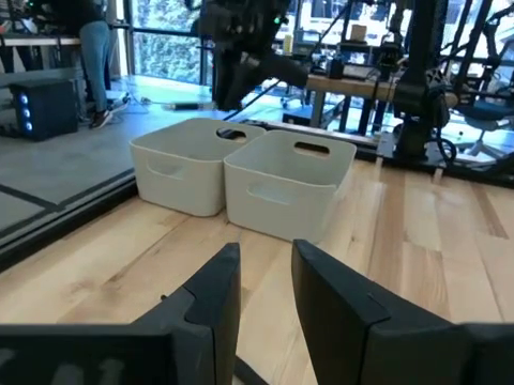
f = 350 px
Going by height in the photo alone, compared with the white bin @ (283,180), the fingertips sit lower.
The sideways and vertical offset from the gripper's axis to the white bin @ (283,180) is 2 inches right and 2 inches down.
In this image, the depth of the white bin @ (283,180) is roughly 15 inches.
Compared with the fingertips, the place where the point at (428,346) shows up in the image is lower.
